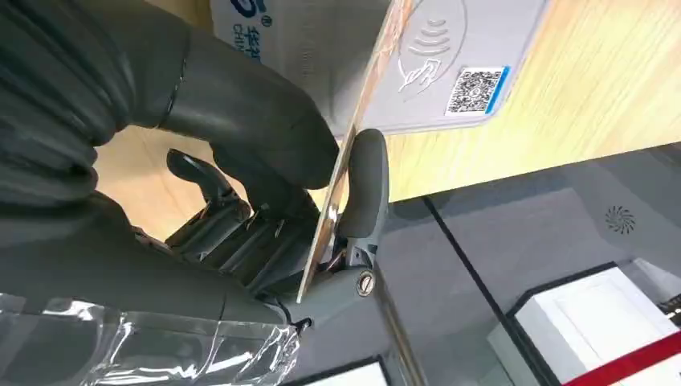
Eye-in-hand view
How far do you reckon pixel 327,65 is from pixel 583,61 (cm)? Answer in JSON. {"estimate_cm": 16.3}
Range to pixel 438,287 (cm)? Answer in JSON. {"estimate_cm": 222.0}
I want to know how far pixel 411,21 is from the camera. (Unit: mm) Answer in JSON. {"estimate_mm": 117}
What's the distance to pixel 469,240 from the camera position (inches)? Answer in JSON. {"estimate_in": 77.0}
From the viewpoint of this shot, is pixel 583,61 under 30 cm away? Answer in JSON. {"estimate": true}
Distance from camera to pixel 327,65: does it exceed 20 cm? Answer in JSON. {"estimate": false}
